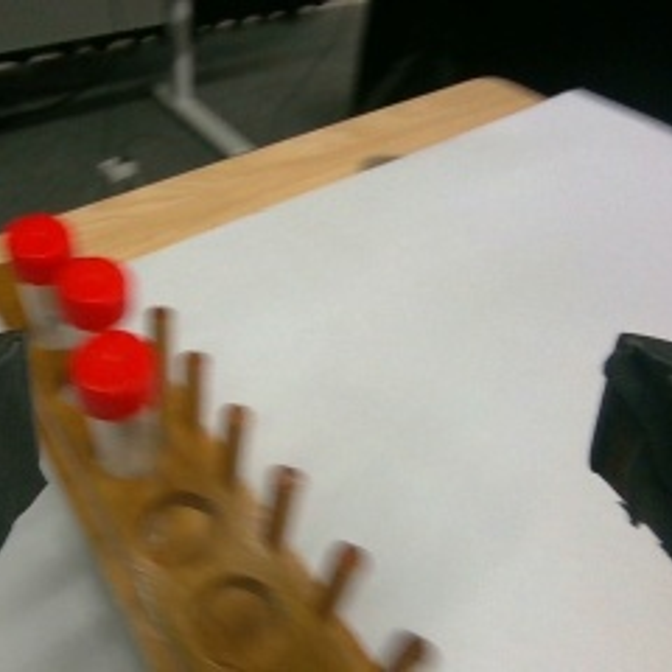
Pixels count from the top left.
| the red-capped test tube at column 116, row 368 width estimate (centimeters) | 1.7 |
